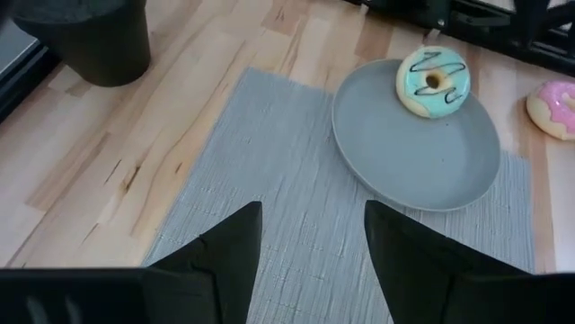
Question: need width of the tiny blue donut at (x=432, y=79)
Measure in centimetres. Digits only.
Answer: 8.1

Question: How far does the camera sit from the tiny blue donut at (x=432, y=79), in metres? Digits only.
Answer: 0.333

